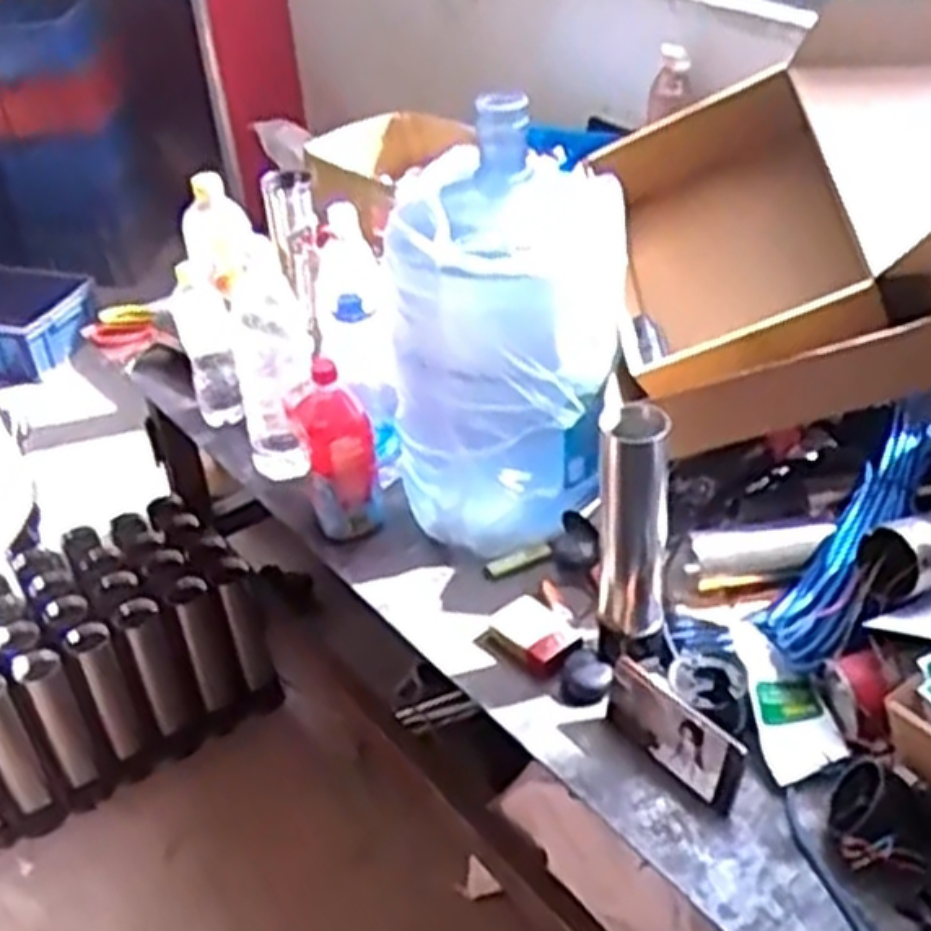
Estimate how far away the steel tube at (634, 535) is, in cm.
116.1
